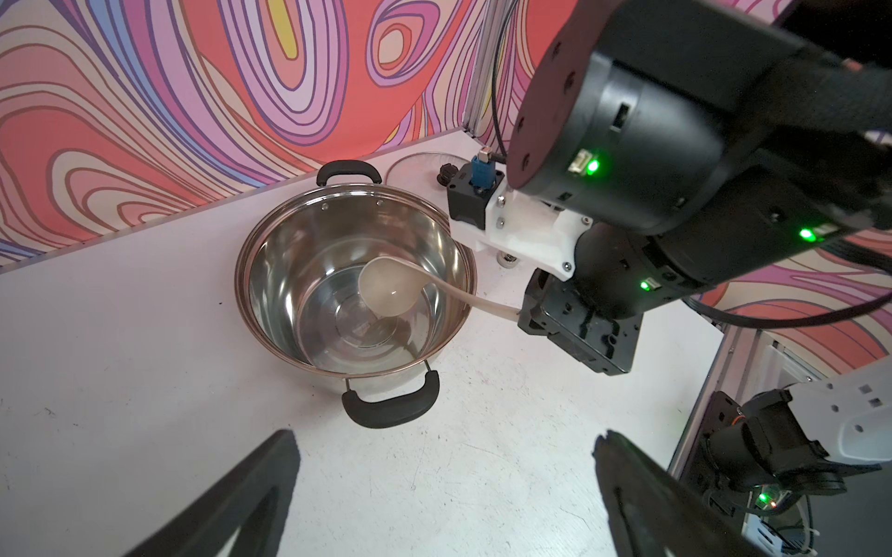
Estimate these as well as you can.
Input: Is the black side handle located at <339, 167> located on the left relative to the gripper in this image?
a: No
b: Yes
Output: b
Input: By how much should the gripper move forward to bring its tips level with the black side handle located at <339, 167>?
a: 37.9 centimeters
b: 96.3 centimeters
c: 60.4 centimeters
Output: a
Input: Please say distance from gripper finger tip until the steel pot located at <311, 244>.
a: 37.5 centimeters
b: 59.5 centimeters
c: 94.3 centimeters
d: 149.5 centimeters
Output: a
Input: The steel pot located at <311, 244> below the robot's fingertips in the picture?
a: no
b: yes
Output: a
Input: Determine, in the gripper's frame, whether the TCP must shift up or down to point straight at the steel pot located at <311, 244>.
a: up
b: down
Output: b
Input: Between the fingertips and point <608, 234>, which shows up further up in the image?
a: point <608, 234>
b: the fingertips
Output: a
